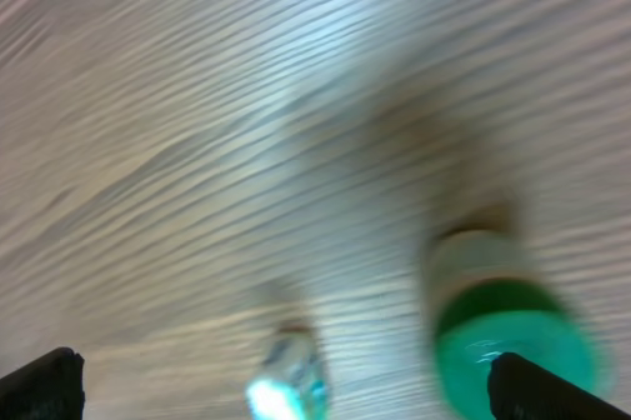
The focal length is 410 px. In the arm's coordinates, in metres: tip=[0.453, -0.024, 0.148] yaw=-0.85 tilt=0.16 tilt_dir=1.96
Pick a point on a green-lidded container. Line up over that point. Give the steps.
Green-lidded container: at (497, 310)
Where the gripper would land: (336, 187)
Error right in the image ≈ 0.069 m
Error up in the image ≈ -0.022 m
Image right, in the arm's axes = (cos(yaw), sin(yaw)) = (cos(-0.85), sin(-0.85)) = (0.660, -0.751)
Image up, in the arm's axes = (-sin(yaw), cos(yaw)) = (0.751, 0.660)
Move = error right * image right + error up * image up = 0.069 * (0.660, -0.751) + (-0.022) * (0.751, 0.660) = (0.029, -0.066) m
Target = tip + move = (0.453, -0.024) + (0.029, -0.066) = (0.482, -0.090) m
Length of the move = sqrt(0.029^2 + (-0.066)^2) = 0.072 m
Lined up to begin with (within 0.02 m)? 0.072 >= 0.02, so no
